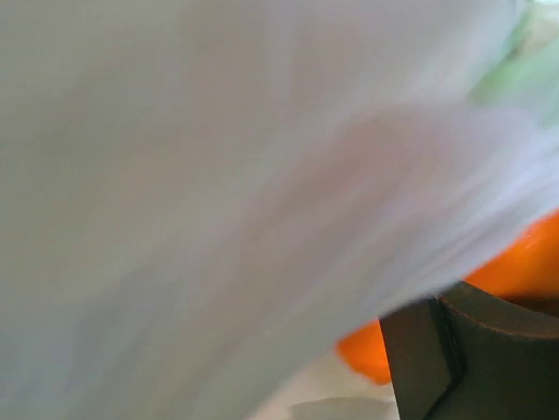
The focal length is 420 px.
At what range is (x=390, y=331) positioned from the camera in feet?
0.414

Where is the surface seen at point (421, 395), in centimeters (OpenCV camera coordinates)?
(3.3, 4.3, 9.8)

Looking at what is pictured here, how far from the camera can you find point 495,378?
61 millimetres

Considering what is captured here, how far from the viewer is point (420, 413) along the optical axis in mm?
99

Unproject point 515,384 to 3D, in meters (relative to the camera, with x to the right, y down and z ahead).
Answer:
(0.032, 0.024, 0.056)

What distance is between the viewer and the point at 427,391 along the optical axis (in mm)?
93

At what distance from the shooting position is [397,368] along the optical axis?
11.9 centimetres

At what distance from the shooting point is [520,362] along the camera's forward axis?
2.11 inches

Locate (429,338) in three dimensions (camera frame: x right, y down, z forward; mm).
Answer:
(33, 28, 90)

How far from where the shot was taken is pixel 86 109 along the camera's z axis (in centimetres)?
21.0

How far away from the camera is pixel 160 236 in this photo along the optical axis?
21.3 centimetres

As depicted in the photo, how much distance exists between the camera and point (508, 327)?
0.068m
